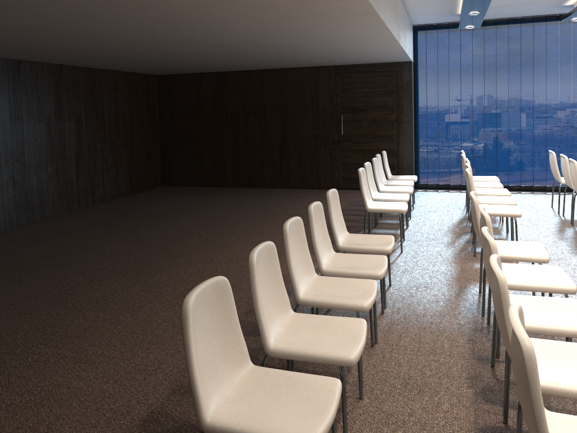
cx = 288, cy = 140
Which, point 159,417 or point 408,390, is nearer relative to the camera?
point 159,417

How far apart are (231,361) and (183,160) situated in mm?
8963

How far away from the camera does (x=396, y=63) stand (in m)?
9.34

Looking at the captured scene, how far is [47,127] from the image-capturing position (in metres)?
7.84

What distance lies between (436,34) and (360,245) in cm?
638

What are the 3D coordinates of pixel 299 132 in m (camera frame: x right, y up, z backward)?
(0.22, 0.15, -9.97)

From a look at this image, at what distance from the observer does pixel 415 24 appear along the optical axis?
931 cm

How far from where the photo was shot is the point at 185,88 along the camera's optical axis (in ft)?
35.1

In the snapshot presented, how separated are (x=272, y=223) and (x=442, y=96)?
4369 millimetres

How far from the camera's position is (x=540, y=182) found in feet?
29.2

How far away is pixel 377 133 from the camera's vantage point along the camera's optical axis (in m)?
9.53

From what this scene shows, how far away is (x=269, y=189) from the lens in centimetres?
1016

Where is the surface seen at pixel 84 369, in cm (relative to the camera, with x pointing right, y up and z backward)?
(-128, -144, -311)

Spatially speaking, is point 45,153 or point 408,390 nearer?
point 408,390

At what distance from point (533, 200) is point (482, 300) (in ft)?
16.8

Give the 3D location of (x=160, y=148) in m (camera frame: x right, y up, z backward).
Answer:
(-2.83, -0.19, -10.97)

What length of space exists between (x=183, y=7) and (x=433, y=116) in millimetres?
6497

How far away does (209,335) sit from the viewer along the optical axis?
2.01m

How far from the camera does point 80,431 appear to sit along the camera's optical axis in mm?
2494

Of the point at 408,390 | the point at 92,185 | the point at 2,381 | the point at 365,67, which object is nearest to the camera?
the point at 408,390

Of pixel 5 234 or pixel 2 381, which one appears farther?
pixel 5 234

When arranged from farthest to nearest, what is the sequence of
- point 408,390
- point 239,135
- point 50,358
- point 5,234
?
point 239,135
point 5,234
point 50,358
point 408,390

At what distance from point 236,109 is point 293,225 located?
735 cm
